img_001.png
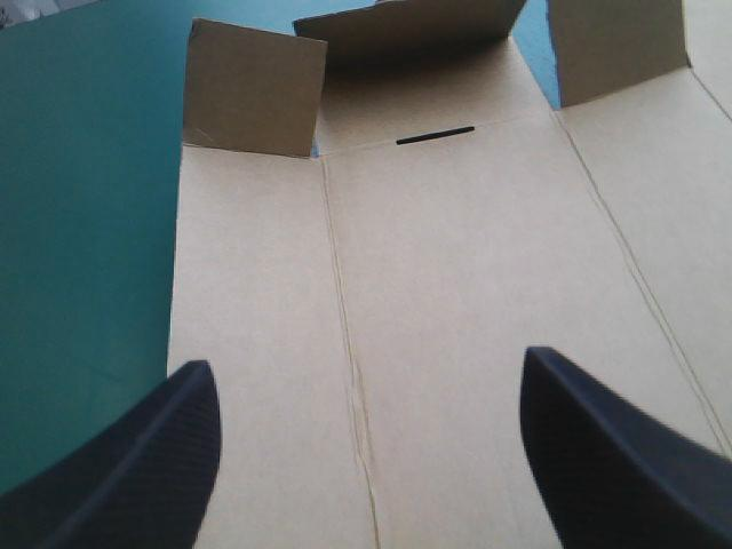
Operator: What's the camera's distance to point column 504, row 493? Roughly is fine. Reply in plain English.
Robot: 28 cm.
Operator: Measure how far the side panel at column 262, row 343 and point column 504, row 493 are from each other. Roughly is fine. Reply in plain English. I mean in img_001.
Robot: I get 16 cm.
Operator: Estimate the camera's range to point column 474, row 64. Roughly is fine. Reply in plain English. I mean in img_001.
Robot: 47 cm, roughly.
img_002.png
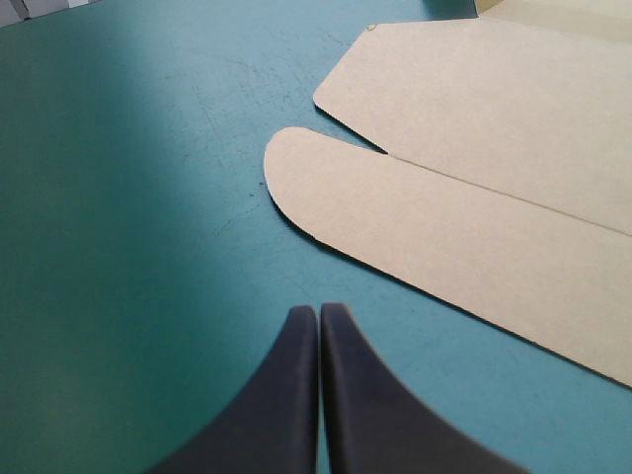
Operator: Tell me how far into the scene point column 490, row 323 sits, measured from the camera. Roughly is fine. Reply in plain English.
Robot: About 28 cm from the camera.
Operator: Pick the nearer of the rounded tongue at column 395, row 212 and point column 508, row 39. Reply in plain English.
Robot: The closer one is the rounded tongue at column 395, row 212.
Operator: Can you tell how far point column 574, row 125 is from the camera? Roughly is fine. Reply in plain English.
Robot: Roughly 39 cm.
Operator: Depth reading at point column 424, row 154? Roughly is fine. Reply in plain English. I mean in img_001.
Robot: 42 cm from the camera.
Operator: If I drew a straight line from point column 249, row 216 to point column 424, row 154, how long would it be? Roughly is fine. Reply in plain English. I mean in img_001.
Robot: I'd say 14 cm.
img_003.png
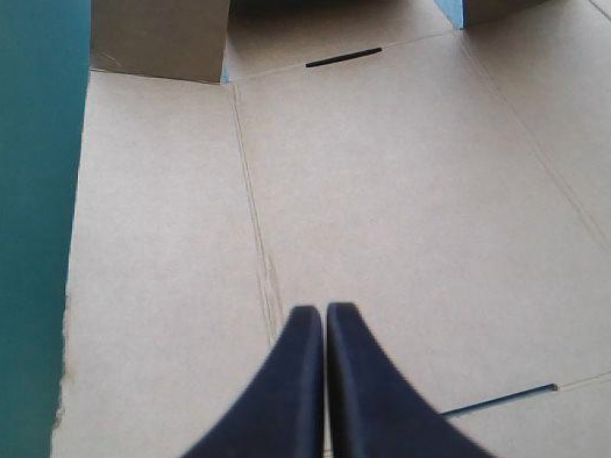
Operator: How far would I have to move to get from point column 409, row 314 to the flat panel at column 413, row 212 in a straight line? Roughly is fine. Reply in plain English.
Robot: They're about 7 cm apart.
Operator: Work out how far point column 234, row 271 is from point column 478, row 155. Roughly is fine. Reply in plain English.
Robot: My estimate is 17 cm.
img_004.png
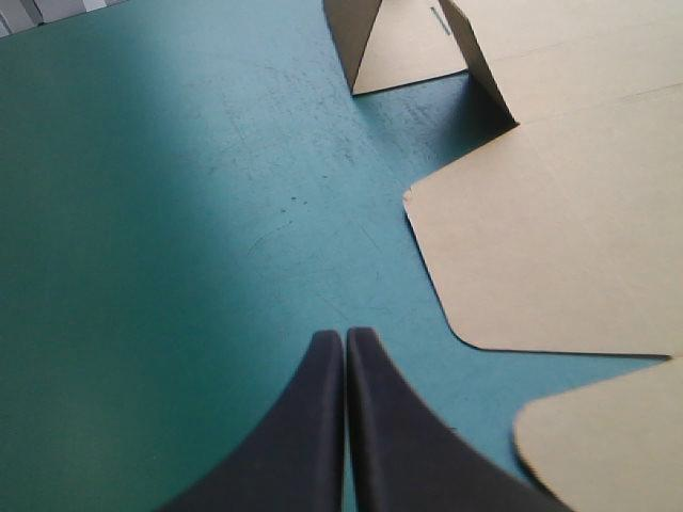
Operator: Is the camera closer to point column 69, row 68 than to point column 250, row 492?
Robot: No
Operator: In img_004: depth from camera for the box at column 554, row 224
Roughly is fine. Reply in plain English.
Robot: 34 cm, roughly.
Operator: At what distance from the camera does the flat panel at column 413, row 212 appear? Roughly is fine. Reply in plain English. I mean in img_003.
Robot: Approximately 34 cm.
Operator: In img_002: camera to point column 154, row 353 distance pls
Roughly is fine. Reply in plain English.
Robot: Close to 29 cm.
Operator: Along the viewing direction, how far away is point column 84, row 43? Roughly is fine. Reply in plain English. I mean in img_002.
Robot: I'd say 57 cm.
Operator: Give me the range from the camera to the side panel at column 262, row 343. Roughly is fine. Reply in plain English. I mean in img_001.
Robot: Somewhere near 34 cm.
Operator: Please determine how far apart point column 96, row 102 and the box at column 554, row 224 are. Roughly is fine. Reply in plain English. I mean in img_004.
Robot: Roughly 42 cm in a straight line.
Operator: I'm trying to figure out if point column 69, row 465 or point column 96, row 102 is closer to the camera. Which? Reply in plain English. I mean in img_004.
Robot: Point column 69, row 465 sits closer.
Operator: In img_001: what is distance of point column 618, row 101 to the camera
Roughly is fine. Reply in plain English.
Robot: 43 cm from the camera.
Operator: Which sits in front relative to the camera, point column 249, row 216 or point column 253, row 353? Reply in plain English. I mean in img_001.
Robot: Point column 253, row 353 is the nearer one.
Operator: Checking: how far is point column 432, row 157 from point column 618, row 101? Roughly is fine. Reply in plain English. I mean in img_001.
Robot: Best guess: 15 cm.
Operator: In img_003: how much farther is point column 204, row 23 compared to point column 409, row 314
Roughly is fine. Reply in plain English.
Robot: It's 11 cm deeper.
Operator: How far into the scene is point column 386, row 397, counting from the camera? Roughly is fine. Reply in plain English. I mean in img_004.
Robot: Estimated at 9 cm.
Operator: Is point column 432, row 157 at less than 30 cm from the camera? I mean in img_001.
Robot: No
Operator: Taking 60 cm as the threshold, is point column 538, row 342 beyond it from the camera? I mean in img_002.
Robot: No
